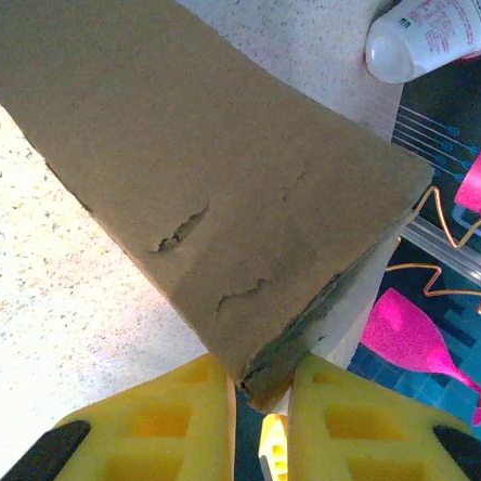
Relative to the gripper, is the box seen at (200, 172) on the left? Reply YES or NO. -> YES
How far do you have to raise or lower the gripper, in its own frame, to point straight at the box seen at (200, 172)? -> 4.2 cm up
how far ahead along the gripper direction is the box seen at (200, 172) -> approximately 1.8 cm
